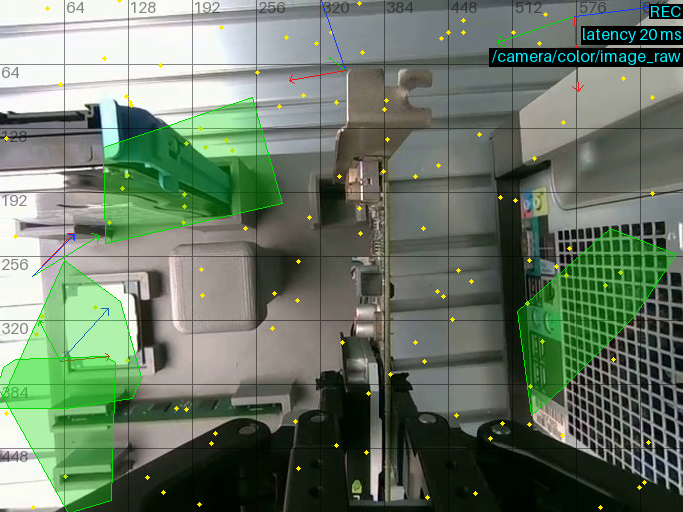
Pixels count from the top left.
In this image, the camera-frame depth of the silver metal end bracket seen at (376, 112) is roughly 11.5 centimetres.
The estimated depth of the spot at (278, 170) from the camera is 27.5 centimetres.
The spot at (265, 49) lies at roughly 27.7 centimetres from the camera.
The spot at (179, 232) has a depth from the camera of 27.5 centimetres.
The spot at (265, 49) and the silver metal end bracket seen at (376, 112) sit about 19.9 centimetres from each other.
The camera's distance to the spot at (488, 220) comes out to 28.0 centimetres.
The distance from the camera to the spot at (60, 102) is 27.8 centimetres.
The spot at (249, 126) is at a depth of 27.8 centimetres.
